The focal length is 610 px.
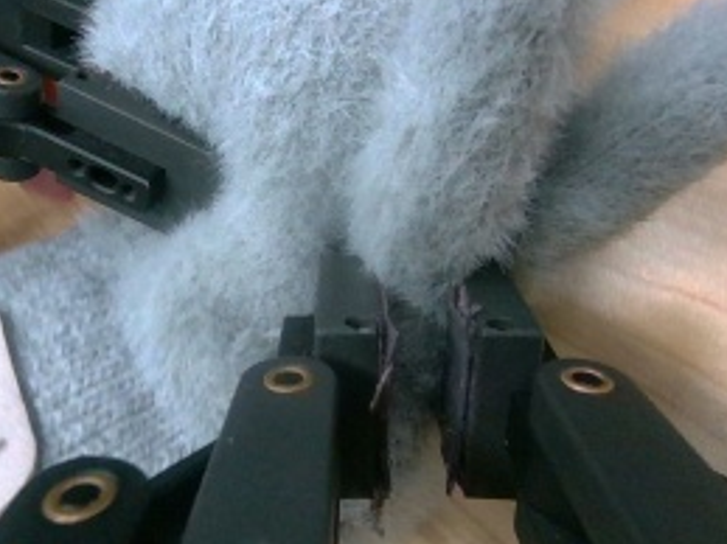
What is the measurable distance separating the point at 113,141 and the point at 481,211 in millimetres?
57

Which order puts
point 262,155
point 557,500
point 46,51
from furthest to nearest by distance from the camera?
point 46,51
point 262,155
point 557,500

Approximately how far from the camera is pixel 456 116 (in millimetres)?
79

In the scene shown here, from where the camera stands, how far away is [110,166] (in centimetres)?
9.1

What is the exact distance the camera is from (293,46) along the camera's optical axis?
0.086 m

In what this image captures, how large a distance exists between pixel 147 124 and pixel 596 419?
0.238 ft

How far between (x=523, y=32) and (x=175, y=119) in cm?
5.2

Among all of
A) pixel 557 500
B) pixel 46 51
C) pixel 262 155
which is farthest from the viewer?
pixel 46 51

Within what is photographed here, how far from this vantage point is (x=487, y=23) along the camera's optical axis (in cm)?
7.6

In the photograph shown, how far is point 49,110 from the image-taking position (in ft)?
0.308

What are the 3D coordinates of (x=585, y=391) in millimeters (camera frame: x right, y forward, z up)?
(24, 69, -13)

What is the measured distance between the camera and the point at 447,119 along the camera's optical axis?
79 mm

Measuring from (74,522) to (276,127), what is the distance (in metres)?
0.062

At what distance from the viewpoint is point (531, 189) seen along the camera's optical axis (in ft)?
0.308

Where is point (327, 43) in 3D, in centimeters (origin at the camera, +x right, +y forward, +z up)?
(-0.5, 8.5, 3.2)

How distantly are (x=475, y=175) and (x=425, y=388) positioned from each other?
0.107 ft

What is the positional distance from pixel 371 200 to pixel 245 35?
0.041 meters

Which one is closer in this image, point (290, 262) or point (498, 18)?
point (498, 18)

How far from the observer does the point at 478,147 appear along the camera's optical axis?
8.0cm

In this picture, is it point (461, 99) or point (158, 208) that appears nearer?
point (461, 99)

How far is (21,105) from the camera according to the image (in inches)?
3.96

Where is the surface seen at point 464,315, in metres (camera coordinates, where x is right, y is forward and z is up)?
(0.013, 0.080, -0.006)
